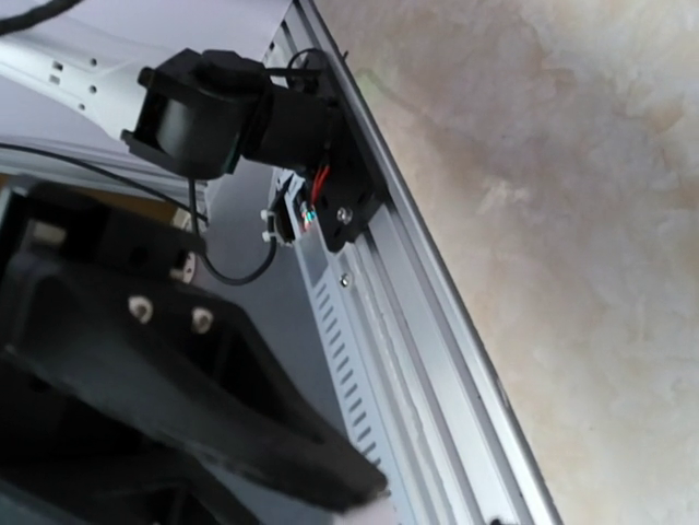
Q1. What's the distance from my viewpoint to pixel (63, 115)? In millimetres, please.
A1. 622 mm.

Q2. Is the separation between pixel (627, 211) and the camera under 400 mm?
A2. Yep.

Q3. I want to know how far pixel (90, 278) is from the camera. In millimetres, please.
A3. 109 mm.

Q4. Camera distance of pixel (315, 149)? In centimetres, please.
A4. 42.1 cm.

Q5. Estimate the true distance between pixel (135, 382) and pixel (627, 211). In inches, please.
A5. 8.2 in.

